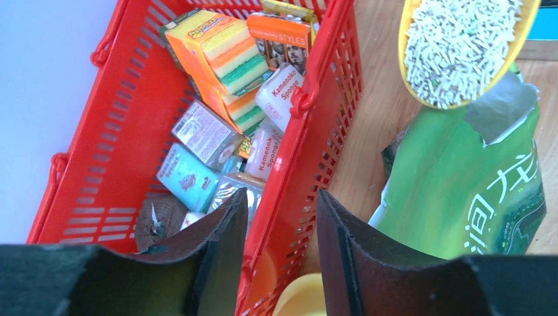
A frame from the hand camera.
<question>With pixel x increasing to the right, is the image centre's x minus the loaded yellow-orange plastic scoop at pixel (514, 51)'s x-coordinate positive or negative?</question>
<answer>negative</answer>
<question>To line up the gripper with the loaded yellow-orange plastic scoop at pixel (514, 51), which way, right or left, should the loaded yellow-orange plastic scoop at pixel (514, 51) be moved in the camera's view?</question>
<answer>left</answer>
